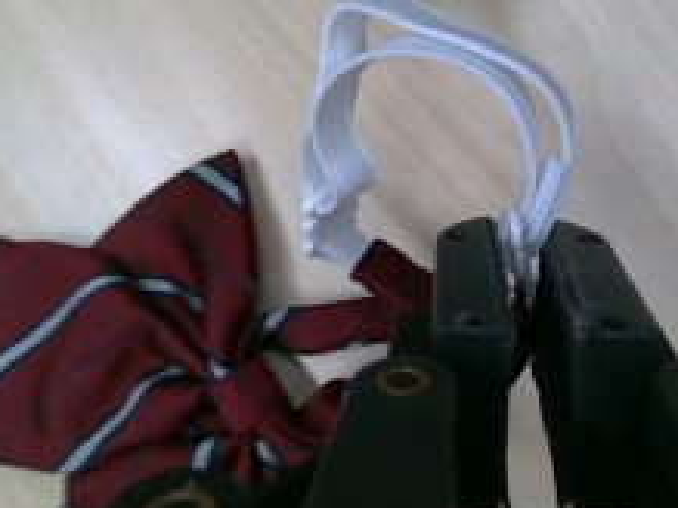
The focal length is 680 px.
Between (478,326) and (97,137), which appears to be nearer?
(478,326)

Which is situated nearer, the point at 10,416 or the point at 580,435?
the point at 580,435

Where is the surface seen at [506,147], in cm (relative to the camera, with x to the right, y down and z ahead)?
(4.7, -3.0, 18.4)

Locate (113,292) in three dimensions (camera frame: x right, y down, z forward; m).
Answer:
(-0.059, 0.010, 0.193)

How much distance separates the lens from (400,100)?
0.628 ft

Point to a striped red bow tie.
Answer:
[156,336]

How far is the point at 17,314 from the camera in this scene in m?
0.205

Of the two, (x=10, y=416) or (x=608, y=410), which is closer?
(x=608, y=410)

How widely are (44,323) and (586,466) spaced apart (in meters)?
0.166

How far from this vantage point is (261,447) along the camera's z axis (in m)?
0.181

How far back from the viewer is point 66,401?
0.190 m

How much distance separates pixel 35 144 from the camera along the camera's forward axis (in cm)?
21.8

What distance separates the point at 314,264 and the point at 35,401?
81 mm

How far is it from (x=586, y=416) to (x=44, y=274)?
6.76 inches

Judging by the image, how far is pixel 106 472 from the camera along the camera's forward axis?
19.0 cm

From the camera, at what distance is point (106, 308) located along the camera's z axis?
7.56 inches

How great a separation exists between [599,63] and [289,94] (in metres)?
0.089

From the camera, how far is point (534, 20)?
183 millimetres
